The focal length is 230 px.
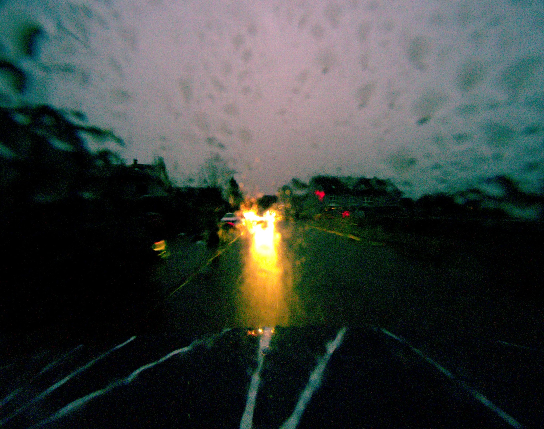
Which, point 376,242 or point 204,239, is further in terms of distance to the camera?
point 204,239

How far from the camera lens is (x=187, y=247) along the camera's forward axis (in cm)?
1097

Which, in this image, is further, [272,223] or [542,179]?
[272,223]

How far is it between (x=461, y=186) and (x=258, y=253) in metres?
22.3

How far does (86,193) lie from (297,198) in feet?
127

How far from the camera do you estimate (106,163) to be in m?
21.7

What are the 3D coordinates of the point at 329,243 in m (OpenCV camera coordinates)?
(3.01, 1.49, 11.75)

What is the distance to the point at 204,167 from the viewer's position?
13.2 m

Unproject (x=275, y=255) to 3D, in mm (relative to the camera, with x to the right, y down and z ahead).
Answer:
(159, 1630, 9005)

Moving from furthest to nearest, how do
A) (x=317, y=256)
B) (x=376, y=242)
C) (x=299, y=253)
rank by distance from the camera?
(x=376, y=242) → (x=299, y=253) → (x=317, y=256)

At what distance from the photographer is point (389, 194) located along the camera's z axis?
60.1 meters

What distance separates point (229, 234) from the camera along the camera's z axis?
17.1 metres

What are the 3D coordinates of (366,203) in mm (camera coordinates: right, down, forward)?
(23711, -2725, 57093)

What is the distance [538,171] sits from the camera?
15183 millimetres

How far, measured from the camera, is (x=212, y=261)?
808 centimetres

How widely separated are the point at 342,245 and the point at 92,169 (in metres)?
22.2

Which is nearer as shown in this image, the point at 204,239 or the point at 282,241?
the point at 204,239

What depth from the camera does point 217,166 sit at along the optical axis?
13148 mm

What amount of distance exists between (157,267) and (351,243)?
9.00 m

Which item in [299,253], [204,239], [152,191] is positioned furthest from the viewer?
[152,191]

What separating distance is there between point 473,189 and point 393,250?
1895 centimetres

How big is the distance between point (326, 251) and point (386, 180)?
64804mm

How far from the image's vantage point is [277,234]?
17.4m
